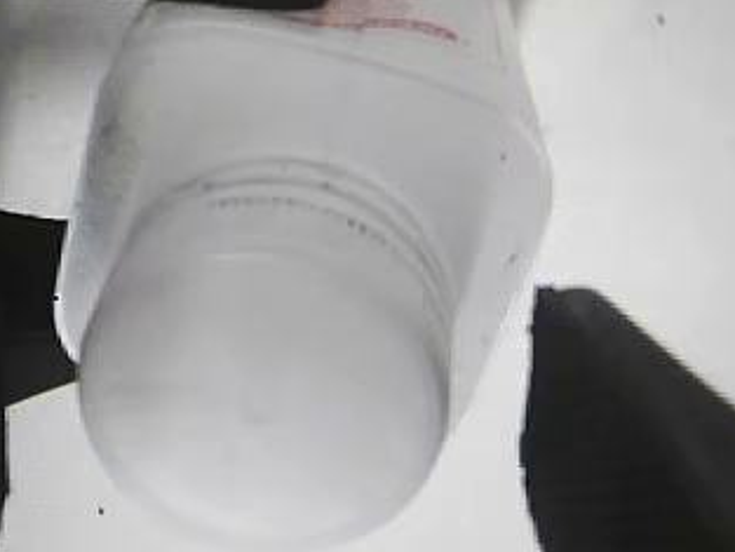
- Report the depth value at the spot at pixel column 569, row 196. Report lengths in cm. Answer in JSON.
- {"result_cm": 23.8}
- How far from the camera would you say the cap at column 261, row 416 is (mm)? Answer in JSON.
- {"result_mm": 121}
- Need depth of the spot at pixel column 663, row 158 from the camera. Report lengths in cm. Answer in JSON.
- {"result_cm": 23.2}
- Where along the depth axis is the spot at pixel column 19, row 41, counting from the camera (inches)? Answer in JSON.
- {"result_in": 9.2}
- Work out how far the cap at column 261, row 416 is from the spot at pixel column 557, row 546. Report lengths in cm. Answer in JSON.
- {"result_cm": 3.1}
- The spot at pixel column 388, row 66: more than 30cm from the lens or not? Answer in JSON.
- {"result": false}
